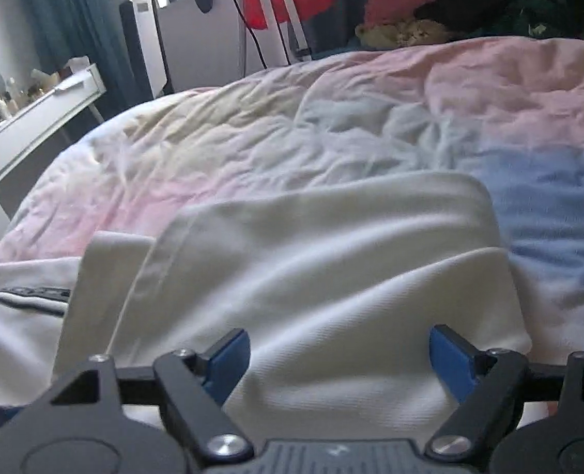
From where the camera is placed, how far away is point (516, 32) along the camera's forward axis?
0.852m

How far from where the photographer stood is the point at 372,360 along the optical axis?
156 mm

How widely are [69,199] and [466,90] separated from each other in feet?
1.691

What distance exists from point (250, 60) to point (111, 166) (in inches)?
32.44

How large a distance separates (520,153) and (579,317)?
18.4 centimetres

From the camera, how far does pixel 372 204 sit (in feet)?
0.693

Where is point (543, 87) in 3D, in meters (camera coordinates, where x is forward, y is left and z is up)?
(0.359, -0.290, 0.182)

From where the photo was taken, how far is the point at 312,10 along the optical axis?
104.5cm

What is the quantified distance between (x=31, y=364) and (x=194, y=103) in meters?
0.455

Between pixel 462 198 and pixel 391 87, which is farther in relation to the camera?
pixel 391 87

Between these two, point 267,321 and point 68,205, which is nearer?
point 267,321

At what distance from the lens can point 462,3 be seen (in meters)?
0.967

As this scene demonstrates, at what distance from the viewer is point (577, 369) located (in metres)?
0.068

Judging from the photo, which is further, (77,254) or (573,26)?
(573,26)

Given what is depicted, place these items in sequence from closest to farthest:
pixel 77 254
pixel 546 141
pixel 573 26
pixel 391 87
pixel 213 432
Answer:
pixel 213 432 → pixel 546 141 → pixel 77 254 → pixel 391 87 → pixel 573 26

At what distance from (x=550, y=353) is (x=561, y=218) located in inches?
4.60

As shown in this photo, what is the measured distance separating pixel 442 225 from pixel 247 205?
0.122m

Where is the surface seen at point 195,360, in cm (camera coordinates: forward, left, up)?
(10.1, 2.7, -3.4)

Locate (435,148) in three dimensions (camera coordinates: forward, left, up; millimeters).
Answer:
(331, -131, 83)

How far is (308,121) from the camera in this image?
0.437 meters

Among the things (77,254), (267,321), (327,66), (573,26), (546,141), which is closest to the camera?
(267,321)

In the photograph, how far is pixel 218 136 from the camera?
1.534ft

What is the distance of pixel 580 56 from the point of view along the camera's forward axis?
0.362 meters
